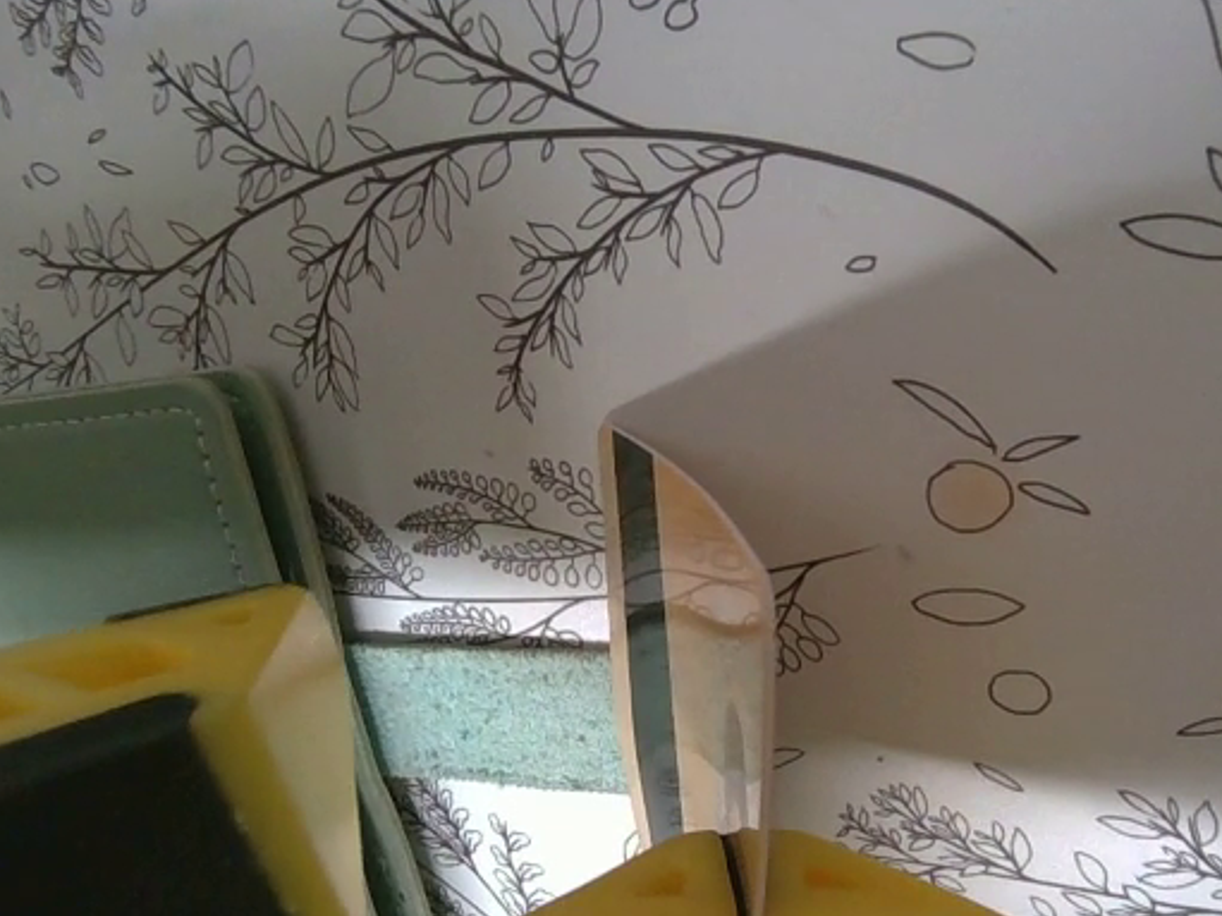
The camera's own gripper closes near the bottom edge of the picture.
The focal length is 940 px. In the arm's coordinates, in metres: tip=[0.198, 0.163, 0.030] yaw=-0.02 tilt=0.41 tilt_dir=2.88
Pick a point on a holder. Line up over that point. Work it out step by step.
Holder: pixel (106, 505)
Going straight down, the gripper lands at: (817, 755)
Error right in the picture ≈ -0.101 m
Error up in the picture ≈ 0.024 m
Picture right, in the arm's axes = (cos(yaw), sin(yaw)) = (cos(-0.02), sin(-0.02)) = (1.000, -0.020)
Picture up, in the arm's axes = (-sin(yaw), cos(yaw)) = (0.020, 1.000)
Move = error right × picture right + error up × picture up = -0.101 × (1.000, -0.020) + 0.024 × (0.020, 1.000) = (-0.101, 0.026) m
Target = tip + move = (0.198, 0.163) + (-0.101, 0.026) = (0.097, 0.189) m
Distance to move = √((-0.101)² + 0.026²) = 0.104 m
Already lined up (within 0.02 m)? 0.104 ≥ 0.02, so no
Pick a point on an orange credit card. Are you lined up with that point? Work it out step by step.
Orange credit card: pixel (687, 644)
Going straight down, the gripper lands at: (817, 755)
Error right in the picture ≈ -0.015 m
Error up in the picture ≈ 0.013 m
Picture right, in the arm's axes = (cos(yaw), sin(yaw)) = (cos(-0.02), sin(-0.02)) = (1.000, -0.020)
Picture up, in the arm's axes = (-sin(yaw), cos(yaw)) = (0.020, 1.000)
Move = error right × picture right + error up × picture up = -0.015 × (1.000, -0.020) + 0.013 × (0.020, 1.000) = (-0.015, 0.013) m
Target = tip + move = (0.198, 0.163) + (-0.015, 0.013) = (0.183, 0.176) m
Distance to move = √((-0.015)² + 0.013²) = 0.01985 m
Lined up (within 0.02 m)? 0.01985 < 0.02, so yes
